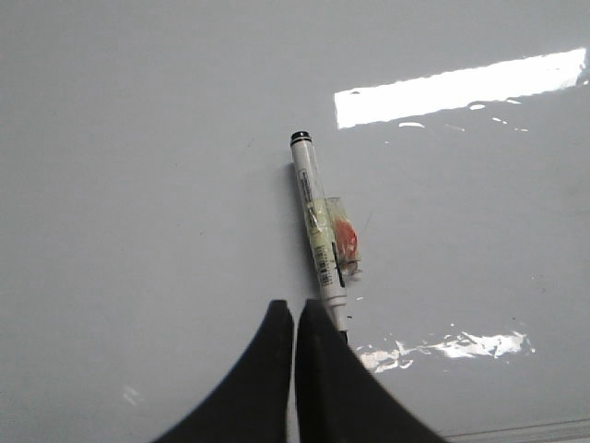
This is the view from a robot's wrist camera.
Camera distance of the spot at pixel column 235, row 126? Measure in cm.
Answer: 33.5
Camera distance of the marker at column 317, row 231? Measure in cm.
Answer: 27.8
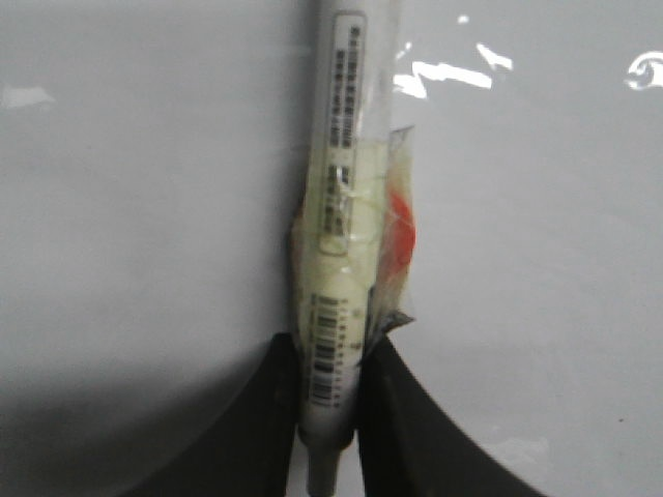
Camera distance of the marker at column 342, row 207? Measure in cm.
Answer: 9.4
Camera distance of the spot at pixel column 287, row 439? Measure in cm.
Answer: 7.7
